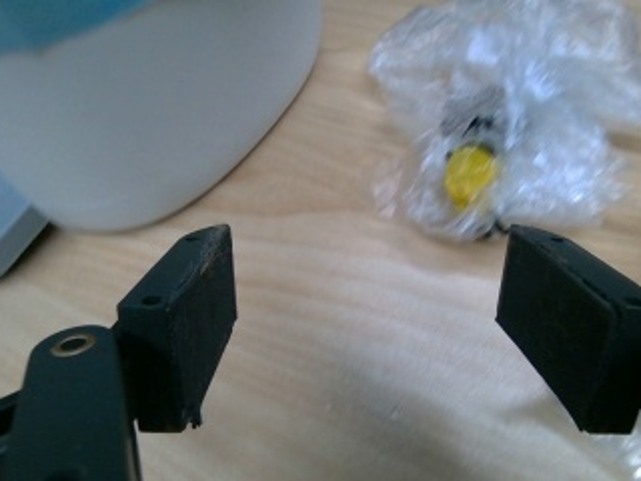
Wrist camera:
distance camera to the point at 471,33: 179 mm.
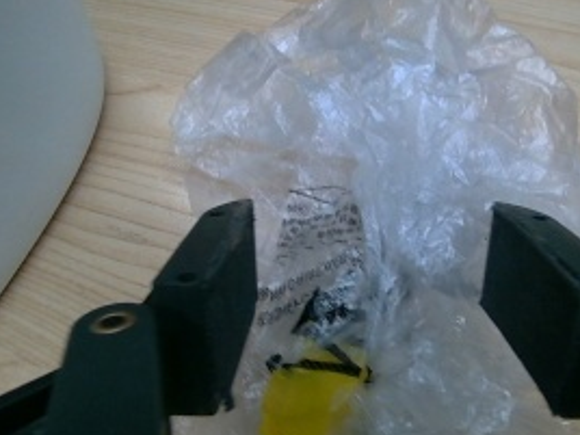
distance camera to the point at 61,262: 140 mm.
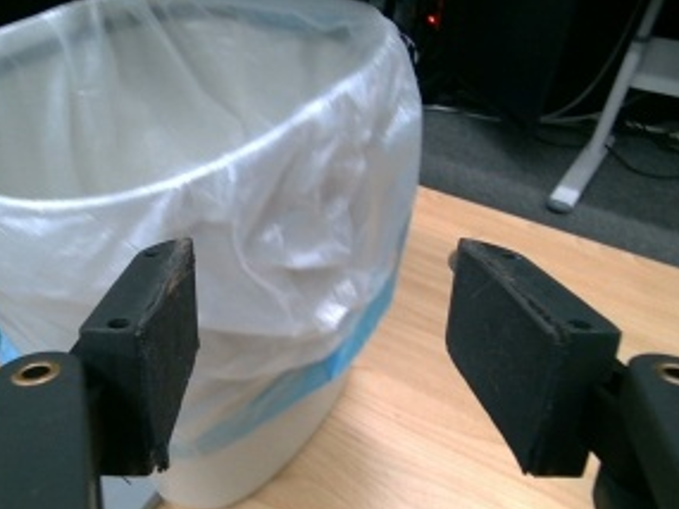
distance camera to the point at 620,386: 76 mm.
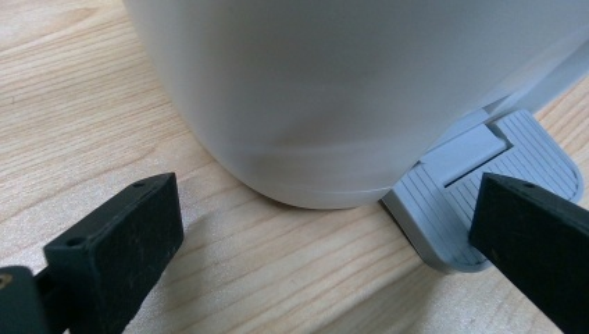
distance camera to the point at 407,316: 97 mm.
